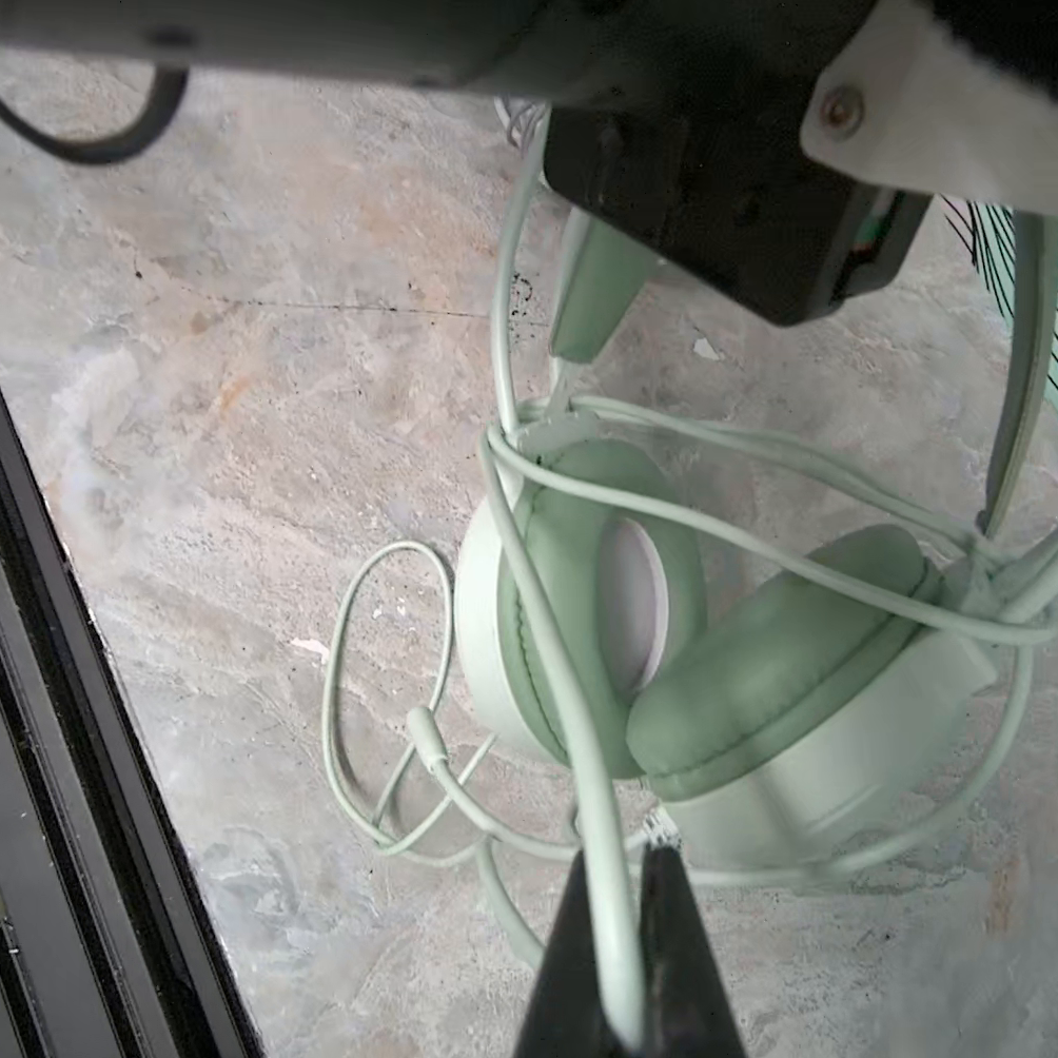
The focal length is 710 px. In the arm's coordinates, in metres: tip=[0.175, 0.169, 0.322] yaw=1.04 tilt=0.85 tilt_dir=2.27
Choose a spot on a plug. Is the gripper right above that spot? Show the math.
Plug: pixel (425, 736)
Going straight down, the gripper lands at: (399, 770)
Offset right in the image ~ 0.011 m
Offset up in the image ~ 0.016 m
Image right, in the arm's axes = (cos(yaw), sin(yaw)) = (cos(1.04), sin(1.04)) = (0.506, 0.862)
Image up, in the arm's axes = (-sin(yaw), cos(yaw)) = (-0.862, 0.506)
Move = offset right * image right + offset up * image up = 0.011 * (0.506, 0.862) + 0.016 * (-0.862, 0.506) = (-0.008, 0.018) m
Target = tip + move = (0.175, 0.169) + (-0.008, 0.018) = (0.167, 0.187) m
Length of the move = sqrt((-0.008)**2 + 0.018**2) = 0.01970 m
Lined up (within 0.02 m)? 0.01970 < 0.02, so yes
